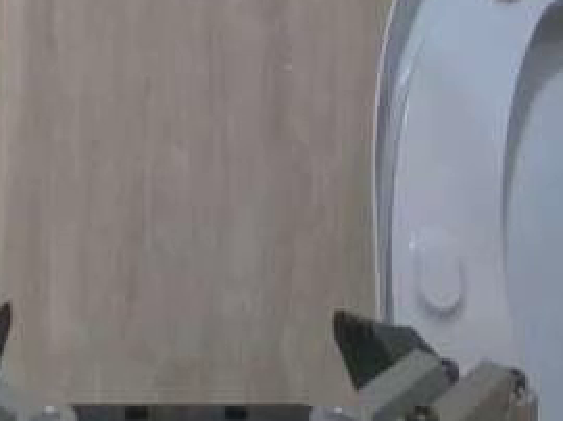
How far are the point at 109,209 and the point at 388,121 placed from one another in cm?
36.0

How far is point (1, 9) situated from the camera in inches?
29.79

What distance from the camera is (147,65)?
0.78m

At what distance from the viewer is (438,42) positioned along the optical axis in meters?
0.56

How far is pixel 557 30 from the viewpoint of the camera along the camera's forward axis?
0.60 meters

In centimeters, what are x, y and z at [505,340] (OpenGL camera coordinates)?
(14.4, -6.3, -49.1)

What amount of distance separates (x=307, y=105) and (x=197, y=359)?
0.25 metres

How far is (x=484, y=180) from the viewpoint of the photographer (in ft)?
1.73

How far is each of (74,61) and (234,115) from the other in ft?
0.65

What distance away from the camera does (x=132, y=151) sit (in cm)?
76.9

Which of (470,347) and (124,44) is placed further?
(124,44)

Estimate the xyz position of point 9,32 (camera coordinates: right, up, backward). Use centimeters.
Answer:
(-32.7, 15.8, -75.7)

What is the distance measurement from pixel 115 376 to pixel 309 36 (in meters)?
0.37

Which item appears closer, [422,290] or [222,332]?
[422,290]

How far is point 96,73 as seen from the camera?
0.77 meters

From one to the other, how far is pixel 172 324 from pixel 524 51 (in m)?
0.42

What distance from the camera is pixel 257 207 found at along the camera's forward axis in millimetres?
783

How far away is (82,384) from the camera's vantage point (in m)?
0.75

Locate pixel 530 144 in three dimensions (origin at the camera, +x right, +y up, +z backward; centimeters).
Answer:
(19.6, 4.1, -59.1)

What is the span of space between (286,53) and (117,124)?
0.685 feet

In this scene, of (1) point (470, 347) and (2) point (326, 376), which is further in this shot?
(2) point (326, 376)
